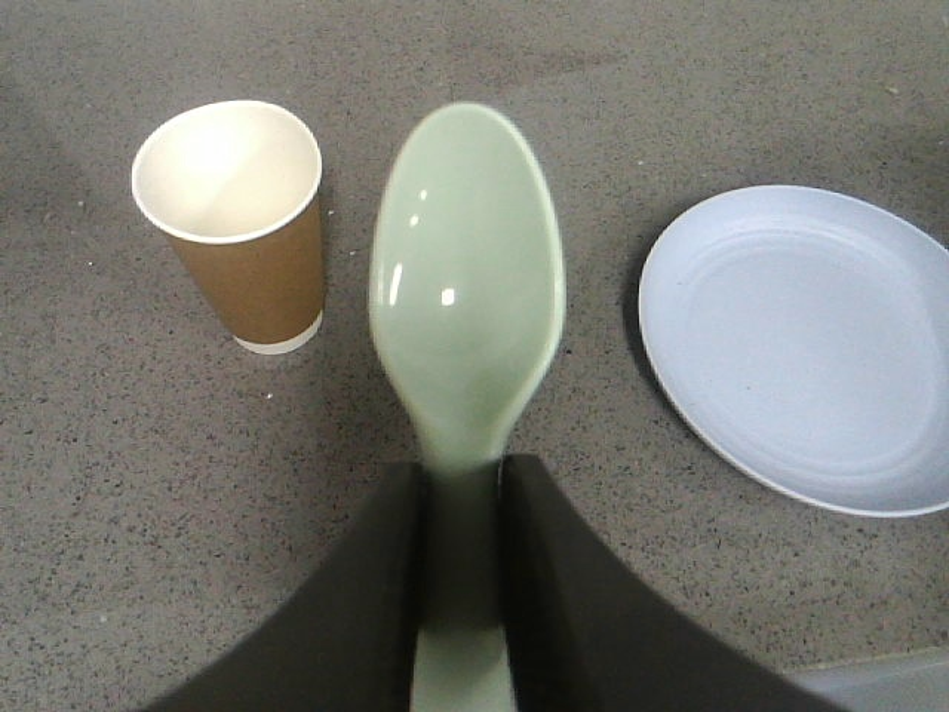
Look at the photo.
### Determine the physical width of the cup.
79 millimetres

### Estimate, in the real 3D scene, the distance from the cup at pixel <226, 177> to the spoon at pixel <466, 278>.
304 millimetres

### In this picture, how far from the camera is the spoon?
125 millimetres

